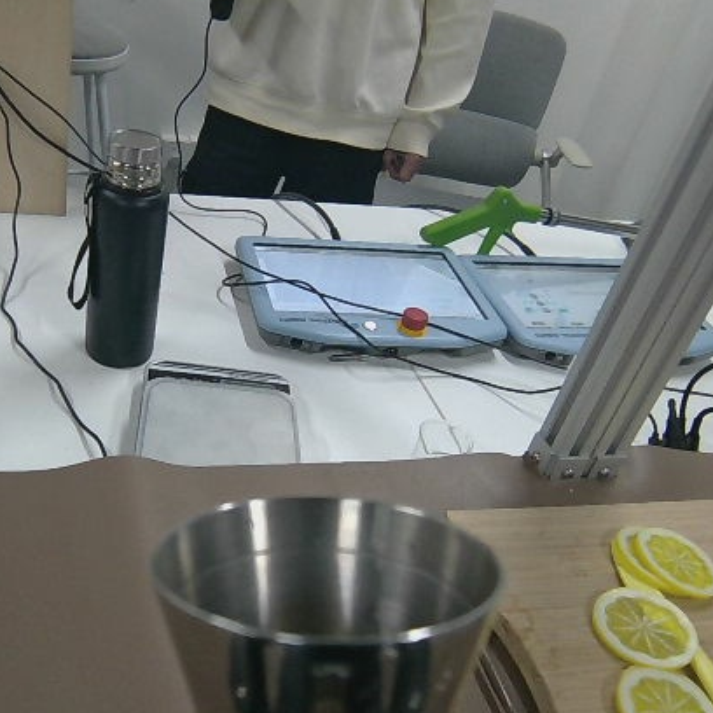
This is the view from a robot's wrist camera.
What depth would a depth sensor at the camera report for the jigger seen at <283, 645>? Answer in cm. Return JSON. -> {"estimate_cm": 20.0}
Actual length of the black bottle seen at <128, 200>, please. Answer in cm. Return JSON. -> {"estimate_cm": 23.1}
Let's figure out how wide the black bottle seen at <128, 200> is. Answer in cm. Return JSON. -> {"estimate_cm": 6.7}
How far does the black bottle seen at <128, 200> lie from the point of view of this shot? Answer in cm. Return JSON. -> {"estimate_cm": 72.1}
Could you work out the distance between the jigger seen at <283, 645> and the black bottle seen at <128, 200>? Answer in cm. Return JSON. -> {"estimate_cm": 58.2}
